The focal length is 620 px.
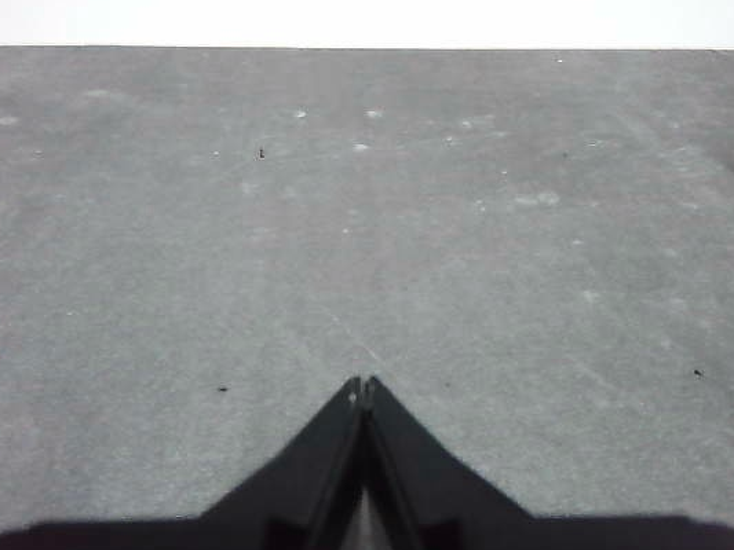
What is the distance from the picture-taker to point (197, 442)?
0.250 meters

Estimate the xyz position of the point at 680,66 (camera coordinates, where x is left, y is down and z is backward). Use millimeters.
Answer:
(-334, -222, -670)

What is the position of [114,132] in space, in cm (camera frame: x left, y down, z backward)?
(19.7, -11.2, -48.9)

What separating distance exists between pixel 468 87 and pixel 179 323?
16.04 inches

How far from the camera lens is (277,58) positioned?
25.88 inches

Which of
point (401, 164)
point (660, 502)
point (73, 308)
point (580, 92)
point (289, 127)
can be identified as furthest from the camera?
point (580, 92)

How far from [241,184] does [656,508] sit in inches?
12.27

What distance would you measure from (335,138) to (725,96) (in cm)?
38.4

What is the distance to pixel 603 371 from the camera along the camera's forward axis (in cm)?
29.0

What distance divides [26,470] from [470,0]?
624 millimetres

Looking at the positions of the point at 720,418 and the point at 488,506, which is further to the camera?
the point at 720,418

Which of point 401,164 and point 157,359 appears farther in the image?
point 401,164

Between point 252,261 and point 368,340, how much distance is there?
0.092 m

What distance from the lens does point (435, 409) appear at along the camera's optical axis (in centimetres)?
26.8

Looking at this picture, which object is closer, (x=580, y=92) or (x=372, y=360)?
(x=372, y=360)

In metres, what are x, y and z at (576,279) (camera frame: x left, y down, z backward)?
(-0.116, 0.003, -0.348)

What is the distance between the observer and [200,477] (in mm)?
236

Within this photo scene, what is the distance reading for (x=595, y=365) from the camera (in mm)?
293

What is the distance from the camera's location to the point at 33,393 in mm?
267

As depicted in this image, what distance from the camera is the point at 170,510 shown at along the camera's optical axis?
8.85 inches

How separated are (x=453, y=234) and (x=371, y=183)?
8.3cm

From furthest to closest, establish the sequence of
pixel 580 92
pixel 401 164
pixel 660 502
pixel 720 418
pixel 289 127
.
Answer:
pixel 580 92
pixel 289 127
pixel 401 164
pixel 720 418
pixel 660 502

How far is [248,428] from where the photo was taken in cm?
25.6
